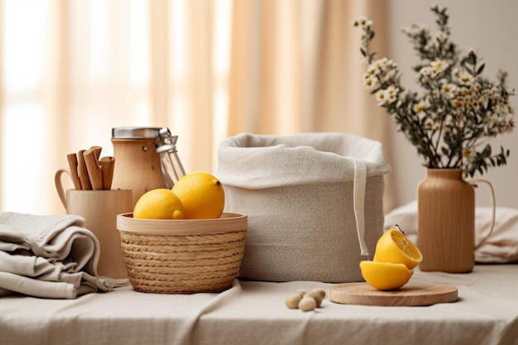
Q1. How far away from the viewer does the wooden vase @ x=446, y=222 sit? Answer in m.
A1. 1.668 metres

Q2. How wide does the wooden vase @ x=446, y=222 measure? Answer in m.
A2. 0.086 metres

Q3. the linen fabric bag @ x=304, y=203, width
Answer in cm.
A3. 22.6 centimetres

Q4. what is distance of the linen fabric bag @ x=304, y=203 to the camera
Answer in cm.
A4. 150.7 centimetres

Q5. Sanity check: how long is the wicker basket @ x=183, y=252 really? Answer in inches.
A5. 6.2 inches

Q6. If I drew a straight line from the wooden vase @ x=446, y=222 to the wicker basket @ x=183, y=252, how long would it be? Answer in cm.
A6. 46.1 centimetres

